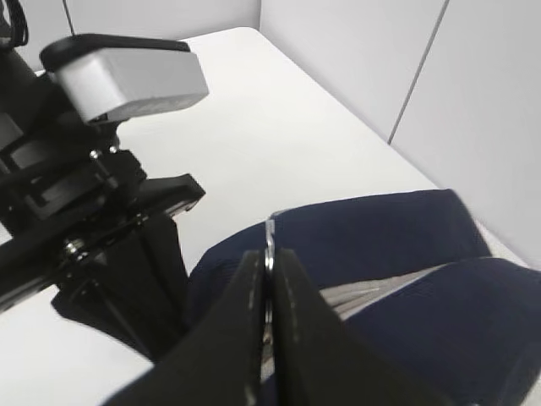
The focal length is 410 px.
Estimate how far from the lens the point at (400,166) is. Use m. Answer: 0.616 meters
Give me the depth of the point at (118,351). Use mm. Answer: 403 millimeters
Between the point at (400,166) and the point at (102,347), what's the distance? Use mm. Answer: 452 millimeters
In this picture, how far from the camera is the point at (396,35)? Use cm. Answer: 58.5 centimeters
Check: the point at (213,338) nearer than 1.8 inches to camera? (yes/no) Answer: No
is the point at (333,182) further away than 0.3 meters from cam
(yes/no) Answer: Yes
